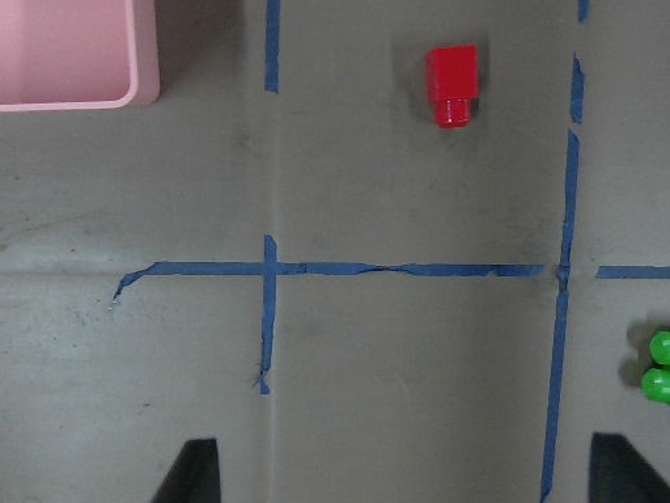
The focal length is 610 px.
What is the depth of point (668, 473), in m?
0.529
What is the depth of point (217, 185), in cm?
46.0
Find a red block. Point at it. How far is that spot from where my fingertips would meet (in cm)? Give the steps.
Where the fingertips would meet: at (400, 449), depth ≈ 16.0 cm
Red block: at (450, 66), depth ≈ 43.4 cm
Ahead = object depth − fingertip depth = 43.4 − 16.0 = 27.4 cm
Right of the fingertips ≈ 5.6 cm
Down from the fingertips ≈ -17.5 cm
Distance = √(ahead² + right² + down²) = √(27.4² + 5.6² + (-17.5)²) = 33.0 cm
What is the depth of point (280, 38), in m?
0.450
